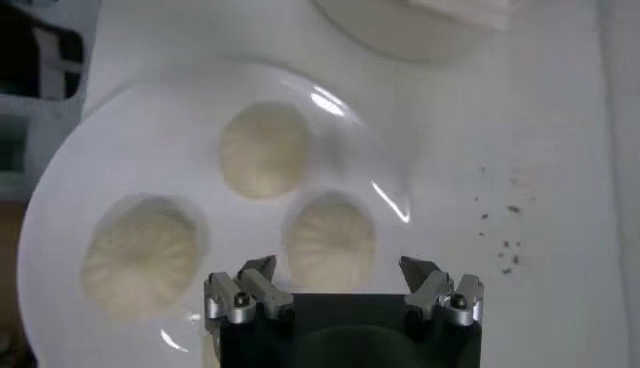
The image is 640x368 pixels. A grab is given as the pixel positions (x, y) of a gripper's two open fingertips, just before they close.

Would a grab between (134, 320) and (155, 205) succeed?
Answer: Yes

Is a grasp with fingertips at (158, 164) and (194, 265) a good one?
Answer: No

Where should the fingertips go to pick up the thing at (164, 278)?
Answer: [[125, 209], [170, 312]]

